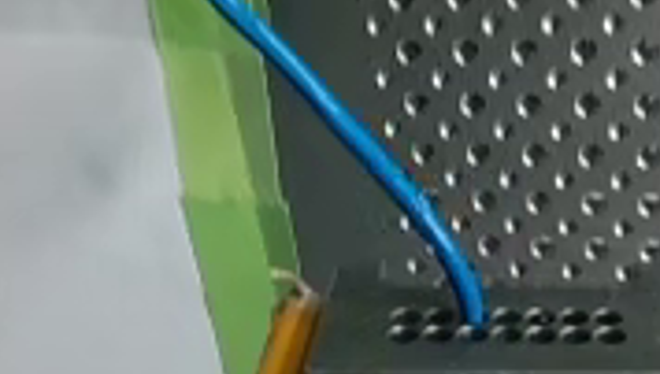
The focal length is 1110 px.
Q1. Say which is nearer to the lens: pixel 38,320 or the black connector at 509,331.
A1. The black connector at 509,331

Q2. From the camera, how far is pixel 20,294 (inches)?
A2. 19.9 inches

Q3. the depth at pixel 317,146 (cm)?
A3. 41.1 centimeters

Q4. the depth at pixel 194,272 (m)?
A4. 0.465 meters

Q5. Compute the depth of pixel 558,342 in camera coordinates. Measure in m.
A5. 0.113 meters

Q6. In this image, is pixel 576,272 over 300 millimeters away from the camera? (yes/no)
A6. Yes

